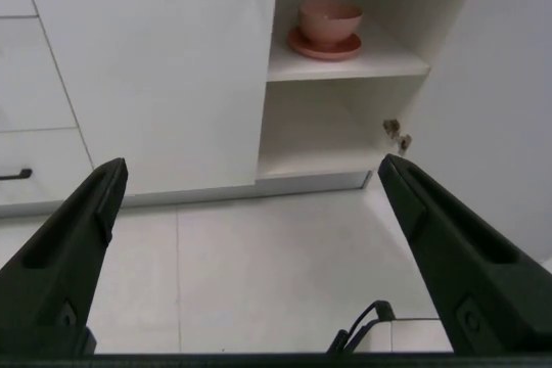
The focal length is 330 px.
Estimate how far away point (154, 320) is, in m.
0.723
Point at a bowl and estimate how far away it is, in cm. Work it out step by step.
Position in the image: (336, 27)
Endpoints: (300, 24), (359, 24)
Size in the image = 359 − 300 = 59 px
Physical size ≈ 12.7 cm
Distance from the camera = focal length × physical size ÷ size in the image = 330 × 12.7 ÷ 59 = 71.0 cm
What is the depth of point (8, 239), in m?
0.838
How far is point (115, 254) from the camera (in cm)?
82.1
